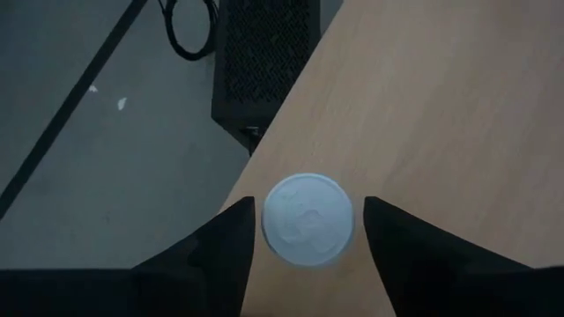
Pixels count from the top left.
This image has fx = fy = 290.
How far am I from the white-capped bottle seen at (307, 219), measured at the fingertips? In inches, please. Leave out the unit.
0.4
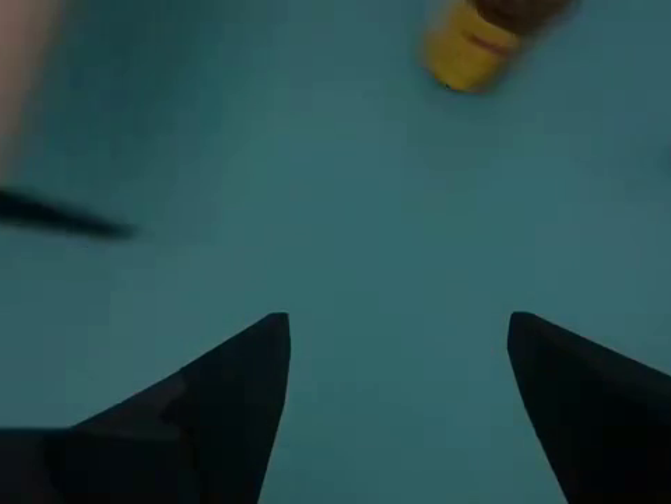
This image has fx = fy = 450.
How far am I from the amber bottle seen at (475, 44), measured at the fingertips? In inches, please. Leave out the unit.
9.1
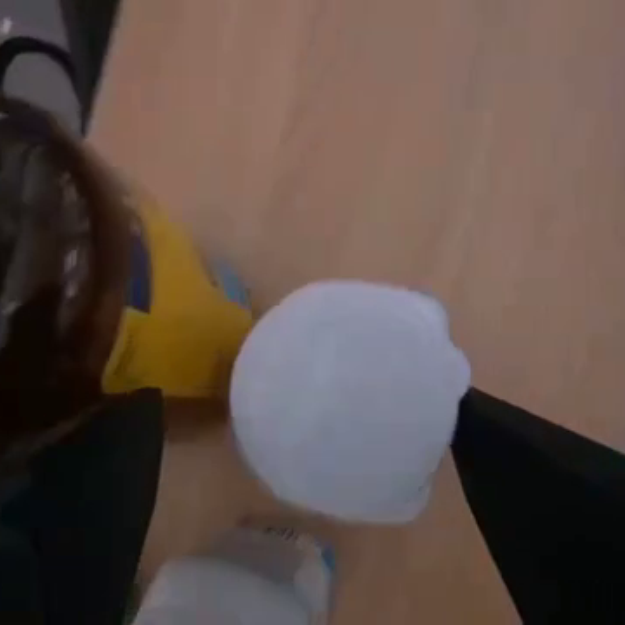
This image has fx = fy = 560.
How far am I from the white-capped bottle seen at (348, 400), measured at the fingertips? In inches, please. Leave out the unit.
0.6
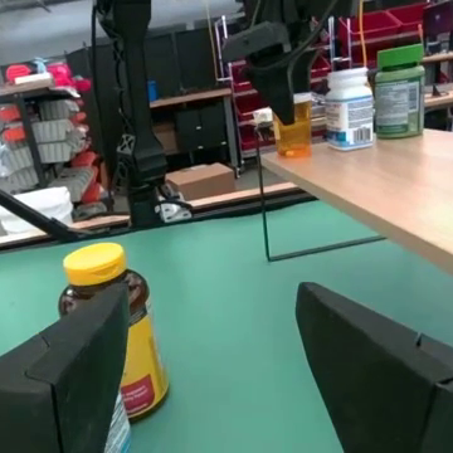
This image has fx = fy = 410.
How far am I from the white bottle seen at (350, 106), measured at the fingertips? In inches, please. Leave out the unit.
14.5
